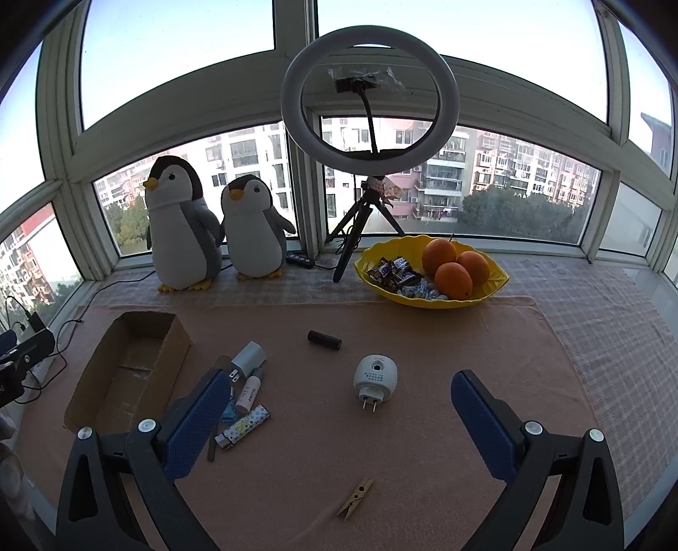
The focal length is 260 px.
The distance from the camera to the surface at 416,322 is 16.8 inches.
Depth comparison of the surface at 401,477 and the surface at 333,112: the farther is the surface at 333,112.
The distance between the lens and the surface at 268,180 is 20.9 inches.
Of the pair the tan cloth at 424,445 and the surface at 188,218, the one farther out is the surface at 188,218.
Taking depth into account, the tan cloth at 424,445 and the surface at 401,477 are 1.9 inches apart.
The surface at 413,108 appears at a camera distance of 15.2 inches.
